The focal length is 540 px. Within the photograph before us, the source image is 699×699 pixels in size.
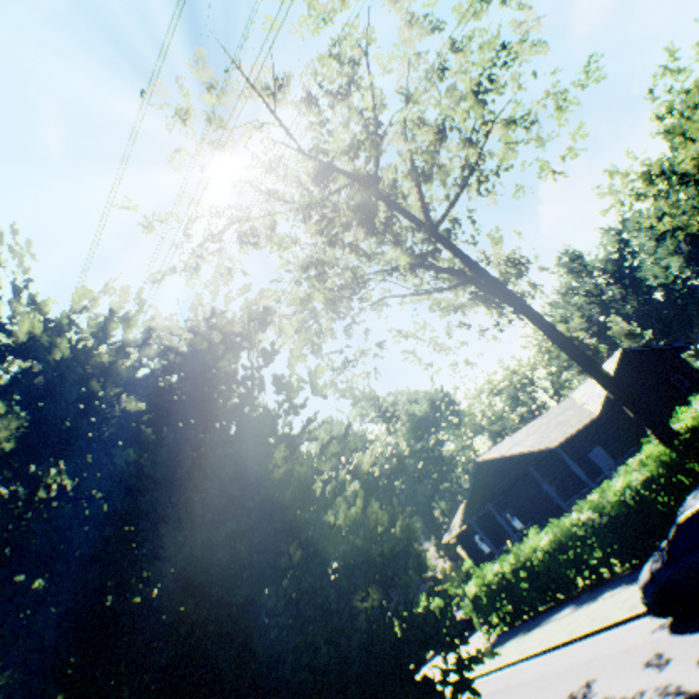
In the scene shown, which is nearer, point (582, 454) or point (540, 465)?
point (582, 454)

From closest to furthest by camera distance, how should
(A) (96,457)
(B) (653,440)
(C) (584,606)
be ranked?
(A) (96,457)
(C) (584,606)
(B) (653,440)

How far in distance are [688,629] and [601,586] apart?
796 cm

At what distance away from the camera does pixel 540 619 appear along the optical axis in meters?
20.6

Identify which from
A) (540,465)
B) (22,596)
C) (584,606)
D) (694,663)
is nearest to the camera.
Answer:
(22,596)

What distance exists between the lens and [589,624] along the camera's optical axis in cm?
1571

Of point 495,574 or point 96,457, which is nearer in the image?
point 96,457

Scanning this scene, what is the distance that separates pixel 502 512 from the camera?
4159 cm

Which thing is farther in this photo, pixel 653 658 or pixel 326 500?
pixel 653 658

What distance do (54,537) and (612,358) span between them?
37.3m

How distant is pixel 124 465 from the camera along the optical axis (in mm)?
2714

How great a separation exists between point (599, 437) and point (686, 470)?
1843cm

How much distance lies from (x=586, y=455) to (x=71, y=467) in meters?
35.0

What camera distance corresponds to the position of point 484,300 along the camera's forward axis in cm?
2338

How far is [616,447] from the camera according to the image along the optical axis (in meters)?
32.6

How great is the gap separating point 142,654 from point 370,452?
218cm

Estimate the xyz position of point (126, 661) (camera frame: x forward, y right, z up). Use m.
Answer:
(3.51, -1.46, -2.00)

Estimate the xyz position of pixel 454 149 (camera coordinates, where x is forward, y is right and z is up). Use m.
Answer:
(19.23, 3.72, 7.31)

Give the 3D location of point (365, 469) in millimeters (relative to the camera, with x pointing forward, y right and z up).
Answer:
(4630, 113, -991)

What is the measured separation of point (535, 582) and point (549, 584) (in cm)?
50

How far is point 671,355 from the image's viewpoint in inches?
1488

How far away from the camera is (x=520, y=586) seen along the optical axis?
73.2 feet

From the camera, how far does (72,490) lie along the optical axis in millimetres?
4225
